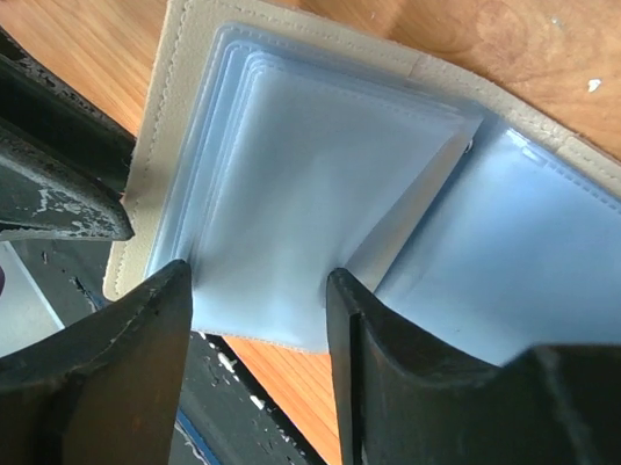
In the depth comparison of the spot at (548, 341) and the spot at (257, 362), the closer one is the spot at (548, 341).
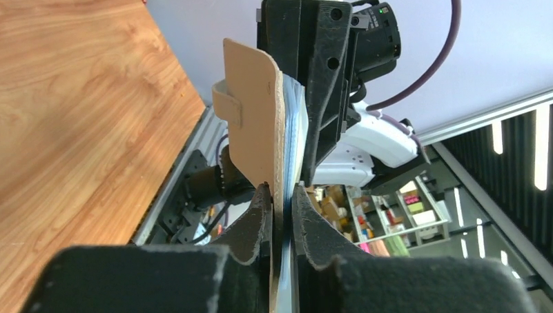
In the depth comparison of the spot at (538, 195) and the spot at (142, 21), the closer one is the spot at (142, 21).
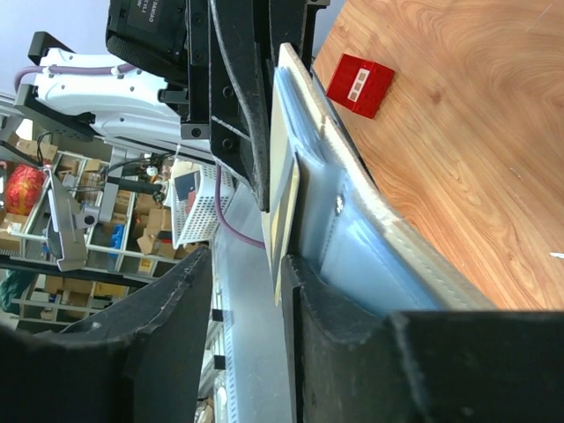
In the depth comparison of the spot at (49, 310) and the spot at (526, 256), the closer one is the spot at (526, 256).
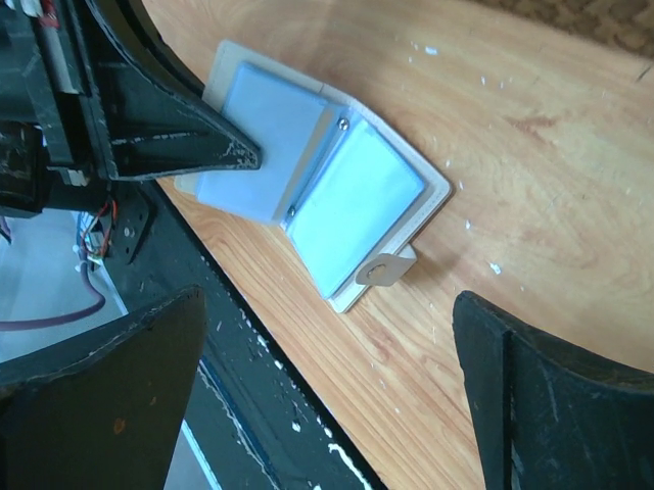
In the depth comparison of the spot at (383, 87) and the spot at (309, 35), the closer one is the spot at (383, 87).
